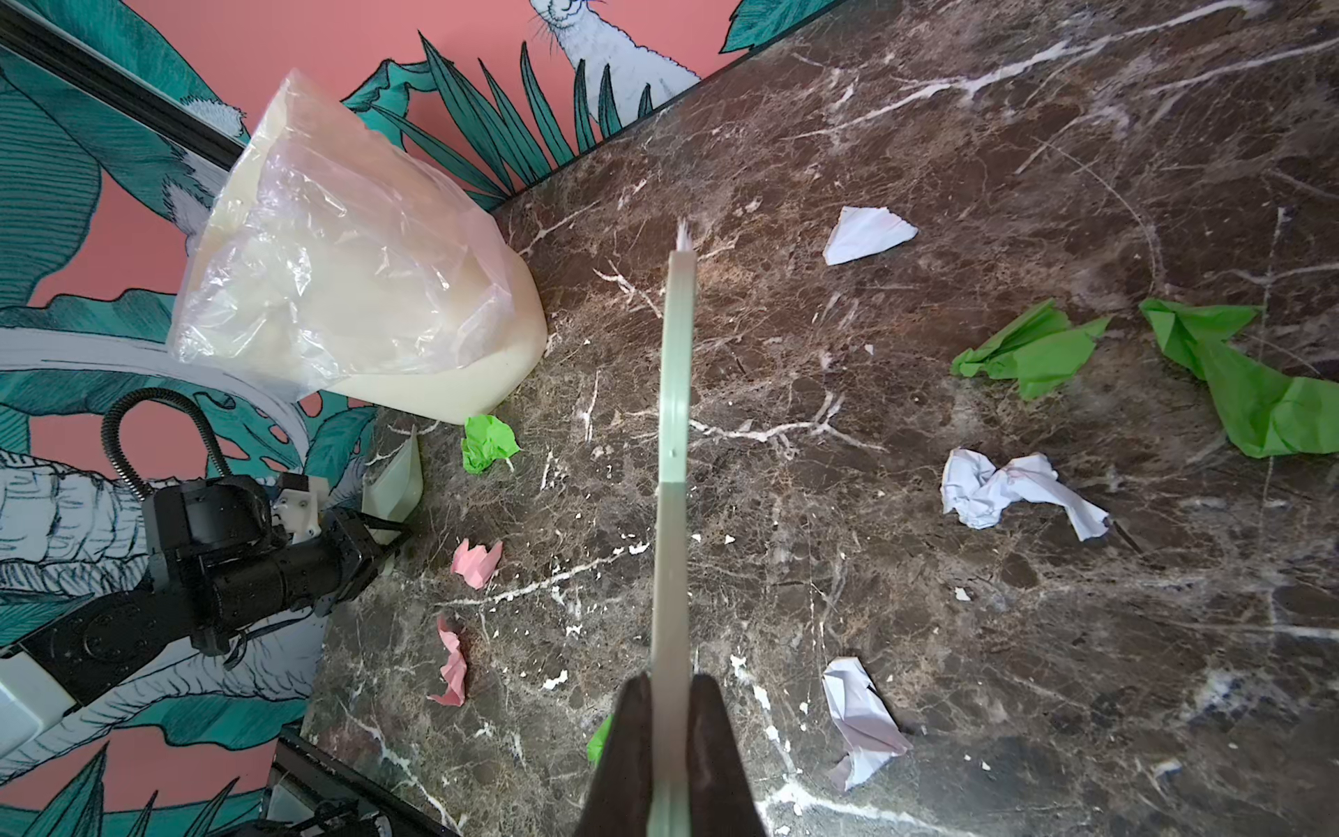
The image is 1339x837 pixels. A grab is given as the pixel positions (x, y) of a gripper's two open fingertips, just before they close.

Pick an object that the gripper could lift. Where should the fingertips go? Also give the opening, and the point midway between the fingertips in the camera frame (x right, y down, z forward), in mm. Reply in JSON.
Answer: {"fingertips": [[935, 359], [1128, 356]], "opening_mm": 88, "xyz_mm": [206, -42, 270]}

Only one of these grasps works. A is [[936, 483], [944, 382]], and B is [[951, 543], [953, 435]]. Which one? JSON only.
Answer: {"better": "B", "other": "finger_hits_object"}

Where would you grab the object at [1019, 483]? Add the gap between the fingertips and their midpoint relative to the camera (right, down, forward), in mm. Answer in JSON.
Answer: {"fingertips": [[992, 548], [1016, 435]], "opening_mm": 61, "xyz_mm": [189, 29, 261]}

